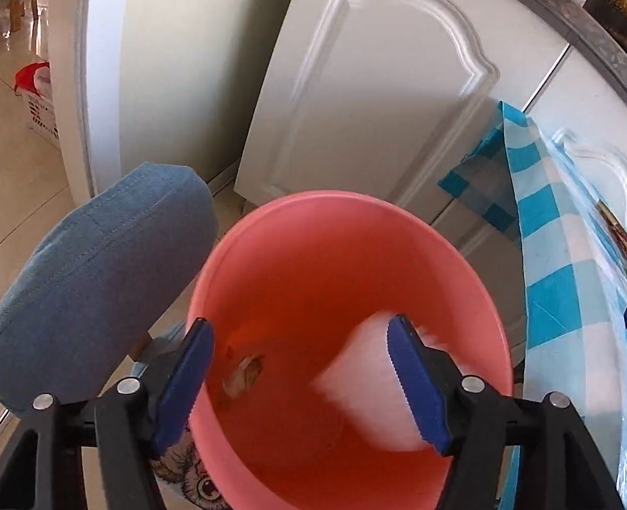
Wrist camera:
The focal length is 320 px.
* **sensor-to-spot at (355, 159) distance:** 551 mm
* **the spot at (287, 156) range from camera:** 607 mm
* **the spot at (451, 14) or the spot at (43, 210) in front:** The spot at (451, 14)
